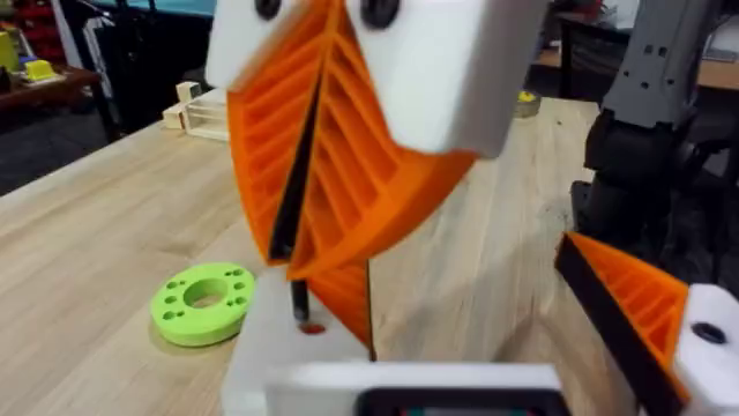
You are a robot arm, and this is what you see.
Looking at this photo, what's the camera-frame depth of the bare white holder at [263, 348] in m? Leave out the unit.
0.120
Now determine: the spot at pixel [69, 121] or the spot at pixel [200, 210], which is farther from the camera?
spot at pixel [69, 121]
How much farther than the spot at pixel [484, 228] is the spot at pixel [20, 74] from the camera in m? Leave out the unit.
0.838
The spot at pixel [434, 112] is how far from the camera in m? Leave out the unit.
0.093
